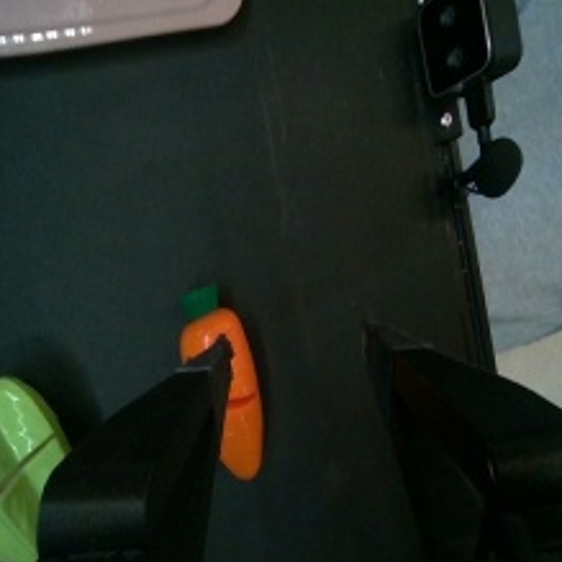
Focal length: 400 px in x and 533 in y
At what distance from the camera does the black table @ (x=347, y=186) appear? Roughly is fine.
23 cm
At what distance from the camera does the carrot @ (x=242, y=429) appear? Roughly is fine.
21 cm
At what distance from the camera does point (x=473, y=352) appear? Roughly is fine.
25 cm
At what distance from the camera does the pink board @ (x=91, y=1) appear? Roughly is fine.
20 cm
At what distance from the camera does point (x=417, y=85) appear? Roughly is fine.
24 cm
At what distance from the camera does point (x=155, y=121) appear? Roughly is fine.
21 cm
